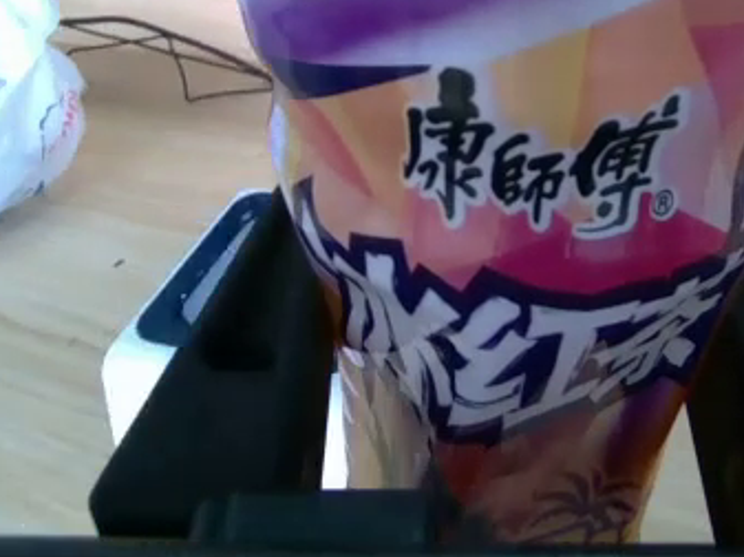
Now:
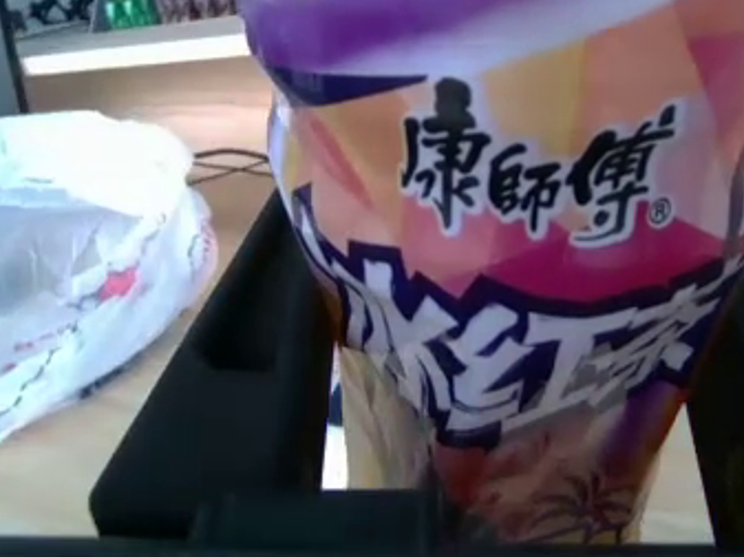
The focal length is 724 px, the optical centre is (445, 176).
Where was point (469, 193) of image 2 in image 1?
moved
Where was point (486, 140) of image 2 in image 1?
moved
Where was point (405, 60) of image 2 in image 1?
moved
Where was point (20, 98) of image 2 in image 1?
out of view
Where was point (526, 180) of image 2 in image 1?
moved
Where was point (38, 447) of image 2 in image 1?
out of view
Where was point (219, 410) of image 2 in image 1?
on the gripper
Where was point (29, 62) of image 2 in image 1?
out of view
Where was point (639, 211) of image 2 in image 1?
on the gripper
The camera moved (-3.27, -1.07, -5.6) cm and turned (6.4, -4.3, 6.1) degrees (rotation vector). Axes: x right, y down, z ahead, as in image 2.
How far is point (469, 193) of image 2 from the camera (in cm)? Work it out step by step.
Same point in image 1: it moved, so can't triangulate
Depth by eye ≈ 6.8 cm
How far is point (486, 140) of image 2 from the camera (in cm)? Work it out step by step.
Same point in image 1: it moved, so can't triangulate
Depth by eye ≈ 6.5 cm
